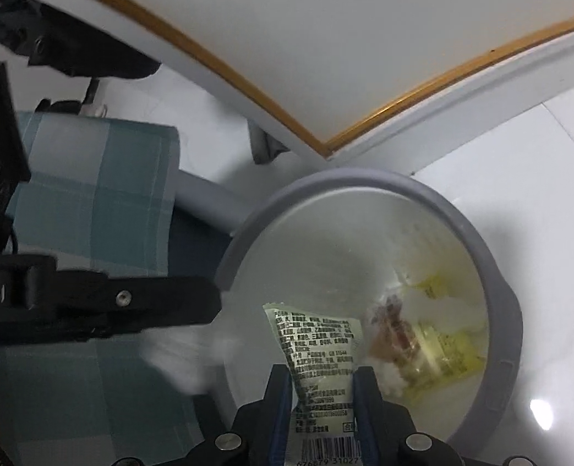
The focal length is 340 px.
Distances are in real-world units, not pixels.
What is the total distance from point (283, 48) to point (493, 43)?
19.4 centimetres

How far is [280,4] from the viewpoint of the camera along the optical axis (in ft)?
0.66

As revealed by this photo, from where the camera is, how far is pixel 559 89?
0.29 m

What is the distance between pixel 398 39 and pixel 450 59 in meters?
0.06

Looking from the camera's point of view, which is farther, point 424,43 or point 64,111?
point 64,111

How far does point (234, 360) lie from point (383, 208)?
15.3 centimetres

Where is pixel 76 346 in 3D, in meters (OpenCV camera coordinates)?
(-0.158, 0.075, 0.205)

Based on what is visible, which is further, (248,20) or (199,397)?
(199,397)

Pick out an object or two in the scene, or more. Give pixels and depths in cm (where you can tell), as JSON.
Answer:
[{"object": "bin", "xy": [499, 324], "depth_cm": 13.7}, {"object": "clear printed packet", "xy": [316, 341]}, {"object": "blurred white tissue", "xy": [184, 355]}]

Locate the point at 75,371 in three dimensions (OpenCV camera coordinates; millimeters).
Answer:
(-157, 91, 196)

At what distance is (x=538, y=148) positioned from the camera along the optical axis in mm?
318

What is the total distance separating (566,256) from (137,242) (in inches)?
17.25

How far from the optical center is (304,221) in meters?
0.23

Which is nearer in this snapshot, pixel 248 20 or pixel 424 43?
pixel 248 20

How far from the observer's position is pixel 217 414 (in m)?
0.27

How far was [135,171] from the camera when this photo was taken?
0.31 meters

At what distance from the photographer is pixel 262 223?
22.7 cm

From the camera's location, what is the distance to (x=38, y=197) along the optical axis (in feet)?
0.76
